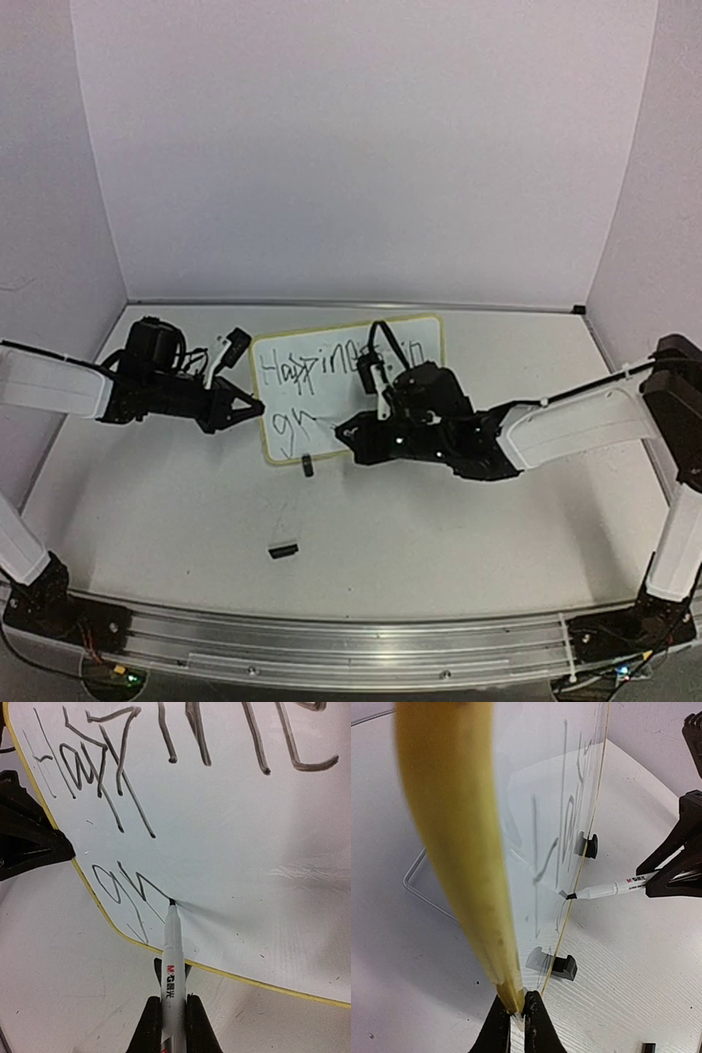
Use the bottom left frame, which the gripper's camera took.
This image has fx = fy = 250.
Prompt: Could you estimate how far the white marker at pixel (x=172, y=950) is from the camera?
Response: Approximately 10.9cm.

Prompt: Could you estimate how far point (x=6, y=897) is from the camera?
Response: Approximately 40.9cm.

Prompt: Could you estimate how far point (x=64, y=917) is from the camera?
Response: Approximately 30.0cm.

